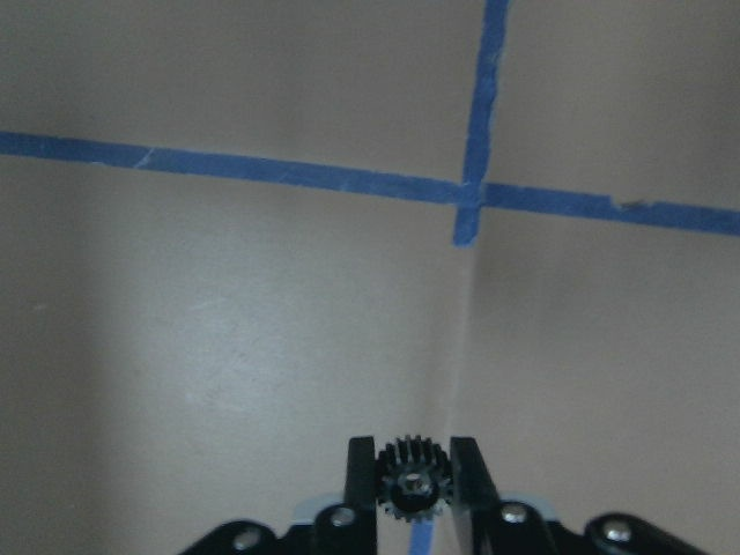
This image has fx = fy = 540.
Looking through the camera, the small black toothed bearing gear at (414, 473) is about 14.4 cm away.
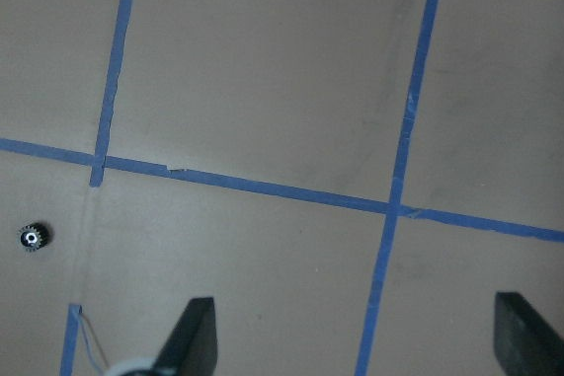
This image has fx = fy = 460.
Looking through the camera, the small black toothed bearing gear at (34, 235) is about 37.3 cm away.
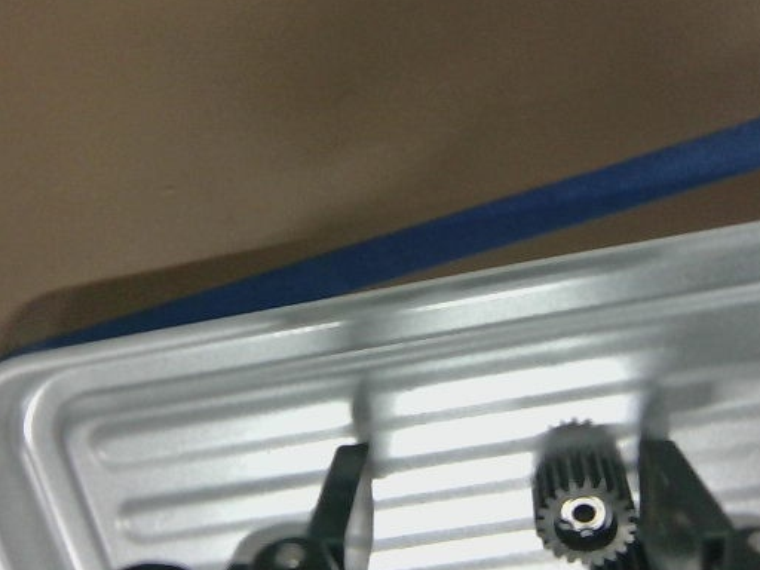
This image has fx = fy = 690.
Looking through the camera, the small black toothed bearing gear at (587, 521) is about 15.0 cm away.
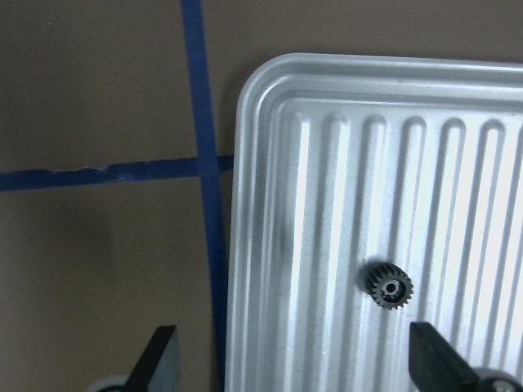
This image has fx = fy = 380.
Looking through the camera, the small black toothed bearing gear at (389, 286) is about 19.8 cm away.
